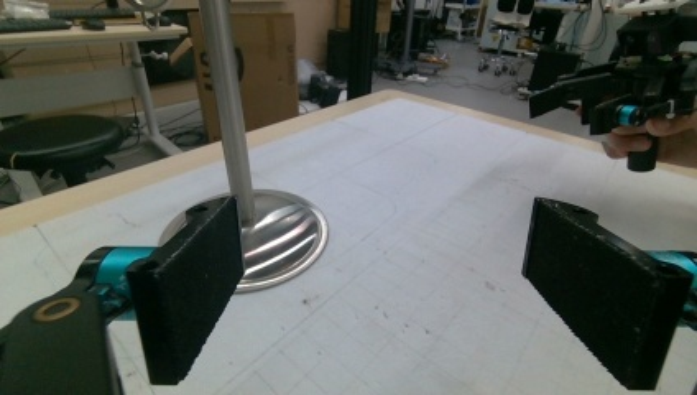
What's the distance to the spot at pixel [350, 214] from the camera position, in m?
0.363m, roughly.
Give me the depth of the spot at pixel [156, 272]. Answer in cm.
It's 6.3cm away.
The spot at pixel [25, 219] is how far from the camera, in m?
That's 0.334m.
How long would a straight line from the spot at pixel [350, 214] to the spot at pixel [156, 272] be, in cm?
Close to 30.2cm.
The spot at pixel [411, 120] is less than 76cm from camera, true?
yep
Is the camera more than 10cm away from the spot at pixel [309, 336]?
yep
